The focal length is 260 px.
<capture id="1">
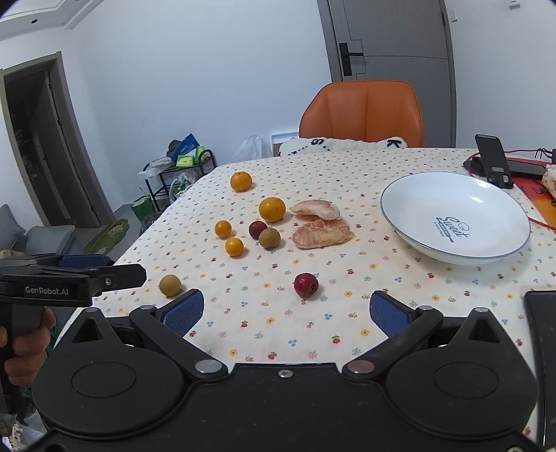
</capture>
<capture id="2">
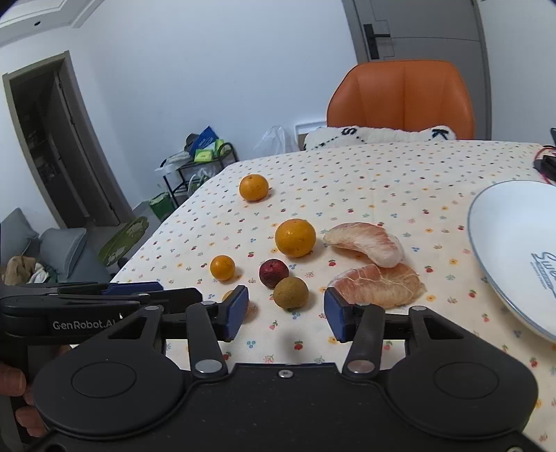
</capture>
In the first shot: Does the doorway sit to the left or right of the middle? Right.
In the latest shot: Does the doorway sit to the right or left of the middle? Left.
